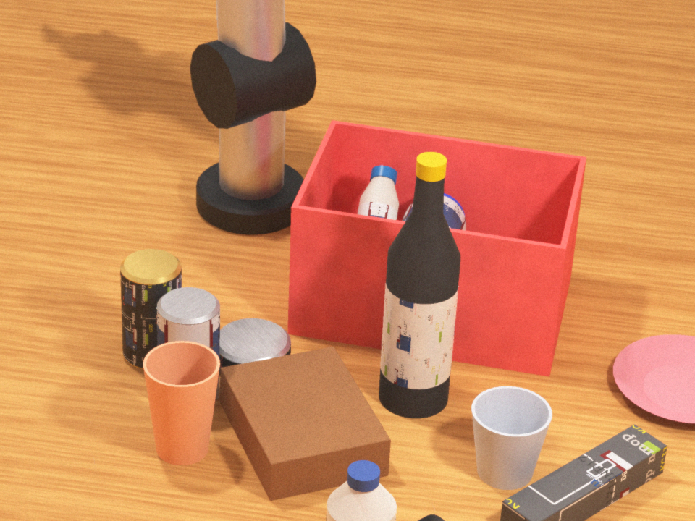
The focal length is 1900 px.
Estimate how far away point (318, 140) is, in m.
2.52
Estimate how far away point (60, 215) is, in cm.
234.4
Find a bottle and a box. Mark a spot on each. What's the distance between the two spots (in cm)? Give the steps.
Bottle: pixel (420, 302), depth ≈ 195.3 cm
Box: pixel (302, 421), depth ≈ 194.7 cm
Difference across the image ≈ 17.3 cm
Depth difference = 195.3 - 194.7 = 0.6 cm
Straight-line distance = √(difference across the image² + depth difference²) = √(17.3² + 0.6²) = 17.3 cm
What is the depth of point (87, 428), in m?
2.00
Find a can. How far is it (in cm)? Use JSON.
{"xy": [143, 299], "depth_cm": 203.2}
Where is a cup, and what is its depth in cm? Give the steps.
Pixel: (182, 399)
Edges: (181, 341), (181, 464)
Apparent size = 464 - 341 = 123 px
Real size ≈ 12.8 cm
Depth = focal length × real size / apparent size = 1900 × 12.8 / 123 = 197.7 cm
